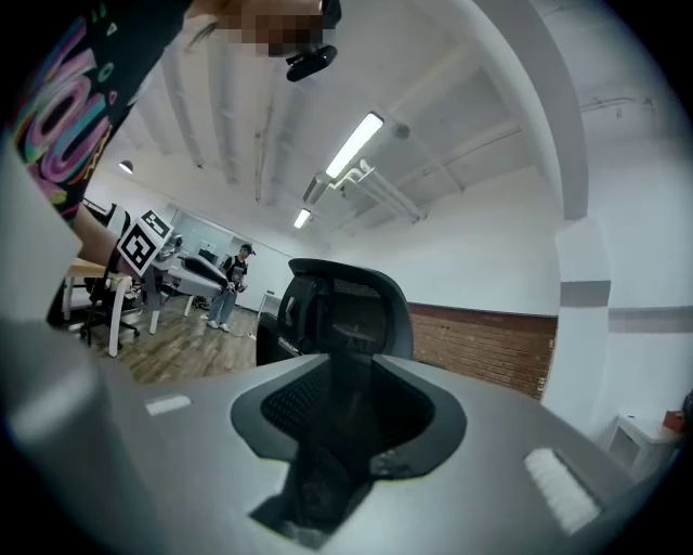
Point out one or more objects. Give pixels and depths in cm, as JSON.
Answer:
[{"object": "chair", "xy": [348, 308], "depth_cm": 27.3}]

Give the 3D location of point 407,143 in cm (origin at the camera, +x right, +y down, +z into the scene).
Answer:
(70.4, -157.1, 160.0)

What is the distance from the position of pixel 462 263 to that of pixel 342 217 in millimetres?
2714

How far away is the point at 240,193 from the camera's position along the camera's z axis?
14.079ft

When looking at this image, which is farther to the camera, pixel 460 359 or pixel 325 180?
pixel 325 180

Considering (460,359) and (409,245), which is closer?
(460,359)

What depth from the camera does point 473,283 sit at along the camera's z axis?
1.363 meters

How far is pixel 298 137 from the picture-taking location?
204.8 centimetres

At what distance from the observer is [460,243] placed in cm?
161.4

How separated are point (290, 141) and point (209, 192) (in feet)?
13.912

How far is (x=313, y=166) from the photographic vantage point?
8.404 ft

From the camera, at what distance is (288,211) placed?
177.84 inches

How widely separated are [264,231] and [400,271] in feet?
14.787

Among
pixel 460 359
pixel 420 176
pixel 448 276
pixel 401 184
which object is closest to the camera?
pixel 460 359

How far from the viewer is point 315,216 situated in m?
3.628

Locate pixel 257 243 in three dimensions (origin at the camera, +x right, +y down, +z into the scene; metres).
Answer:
(-2.903, -0.988, 4.753)

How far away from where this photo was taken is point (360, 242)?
369.1cm

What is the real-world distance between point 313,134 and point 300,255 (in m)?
3.599
